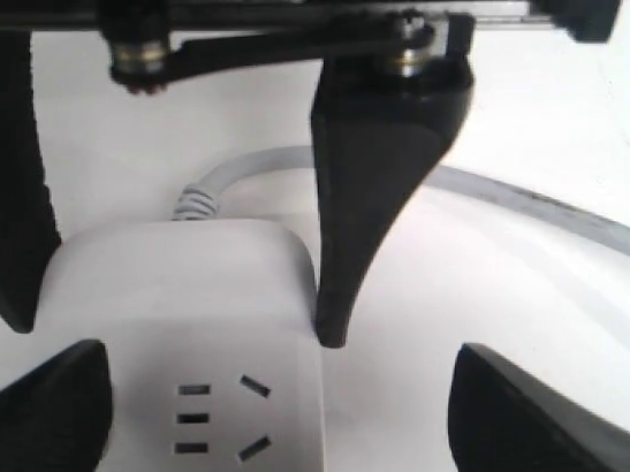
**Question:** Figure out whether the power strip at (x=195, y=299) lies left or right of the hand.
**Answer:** Left

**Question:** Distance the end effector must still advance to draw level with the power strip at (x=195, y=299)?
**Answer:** Approximately 1.0 inches

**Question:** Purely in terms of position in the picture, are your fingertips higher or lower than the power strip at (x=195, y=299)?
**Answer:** Lower

